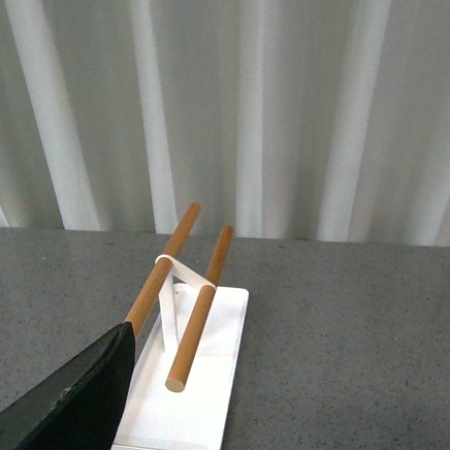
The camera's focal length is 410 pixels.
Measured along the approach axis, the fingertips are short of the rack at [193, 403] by 0.206 m.
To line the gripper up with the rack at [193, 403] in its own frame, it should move 0.076 m left and 0.267 m down.
